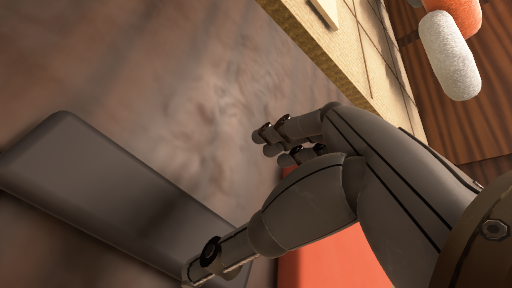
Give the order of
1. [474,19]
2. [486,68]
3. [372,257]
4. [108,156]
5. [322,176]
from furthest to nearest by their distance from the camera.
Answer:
[486,68] → [474,19] → [372,257] → [108,156] → [322,176]

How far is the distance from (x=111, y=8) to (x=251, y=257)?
0.216m

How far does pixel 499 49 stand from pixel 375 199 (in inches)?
71.25

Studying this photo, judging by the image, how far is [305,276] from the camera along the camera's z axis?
0.215 m

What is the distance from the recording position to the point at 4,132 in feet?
0.429

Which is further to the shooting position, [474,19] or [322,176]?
[474,19]

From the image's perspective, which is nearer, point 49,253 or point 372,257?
point 49,253

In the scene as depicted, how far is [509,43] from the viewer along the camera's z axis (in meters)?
1.273

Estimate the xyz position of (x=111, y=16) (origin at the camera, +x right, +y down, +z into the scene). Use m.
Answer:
(-0.114, -0.101, 0.197)

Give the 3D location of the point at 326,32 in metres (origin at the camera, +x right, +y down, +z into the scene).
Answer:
(0.200, -0.316, 0.709)

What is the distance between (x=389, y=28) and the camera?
70.03 inches

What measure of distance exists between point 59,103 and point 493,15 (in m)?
2.023

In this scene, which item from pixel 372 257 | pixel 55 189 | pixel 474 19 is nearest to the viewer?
pixel 55 189

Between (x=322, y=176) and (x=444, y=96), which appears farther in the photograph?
(x=444, y=96)

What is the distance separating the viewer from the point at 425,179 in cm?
6.2

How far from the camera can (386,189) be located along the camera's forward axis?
0.214 feet

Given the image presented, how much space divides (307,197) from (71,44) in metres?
0.187

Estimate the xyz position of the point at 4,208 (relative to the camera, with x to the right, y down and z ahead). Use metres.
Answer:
(-0.123, 0.031, 0.122)

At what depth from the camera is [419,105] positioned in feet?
4.825

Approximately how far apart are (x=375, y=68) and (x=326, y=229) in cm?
109.8

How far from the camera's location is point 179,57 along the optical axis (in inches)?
9.19

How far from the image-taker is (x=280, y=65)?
1.208 feet

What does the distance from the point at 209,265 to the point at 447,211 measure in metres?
0.085
